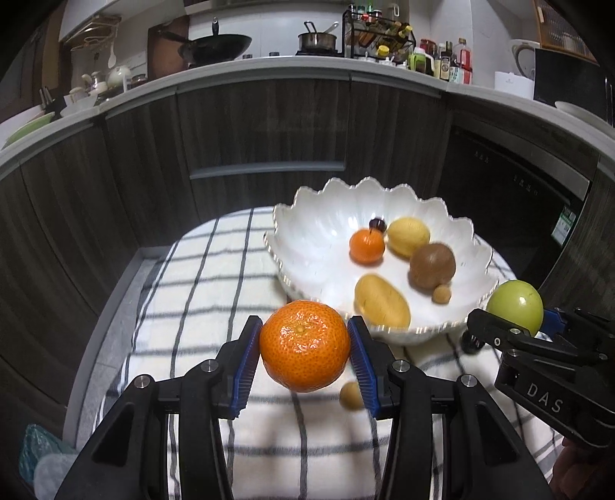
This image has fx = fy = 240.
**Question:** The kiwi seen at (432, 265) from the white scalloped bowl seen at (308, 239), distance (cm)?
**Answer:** I'd say 17 cm.

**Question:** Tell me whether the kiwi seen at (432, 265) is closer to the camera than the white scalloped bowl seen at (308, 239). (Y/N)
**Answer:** Y.

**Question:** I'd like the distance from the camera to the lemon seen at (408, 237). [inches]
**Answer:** Around 11 in.

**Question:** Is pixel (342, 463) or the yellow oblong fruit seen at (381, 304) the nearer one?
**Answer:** Pixel (342, 463).

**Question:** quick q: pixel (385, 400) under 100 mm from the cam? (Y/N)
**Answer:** Y.

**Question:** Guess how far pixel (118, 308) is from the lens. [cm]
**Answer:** 79 cm, roughly.

